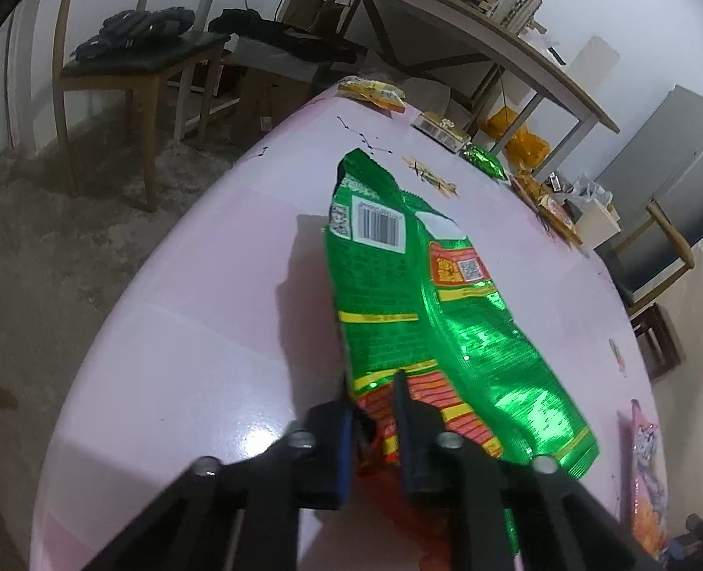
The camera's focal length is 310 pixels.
Q1. Which is the more distant of the pink table seen at (193,321) and the crumpled green snack bag seen at (420,296)? Use a full sentence.
A1. Comparing the crumpled green snack bag seen at (420,296) and the pink table seen at (193,321), the more distant object is the crumpled green snack bag.

Q2. Distance of the crumpled green snack bag seen at (420,296) relative to the pink table seen at (193,321)? Round it. Use a full sentence.
A2. From the pink table seen at (193,321) to the crumpled green snack bag seen at (420,296) it is 0.10 m.

Q3. distance from camera to the point at (295,168)? Round it. Use a full sentence.
A3. Relative to the camera, the point at (295,168) sits at a depth of 0.21 m.

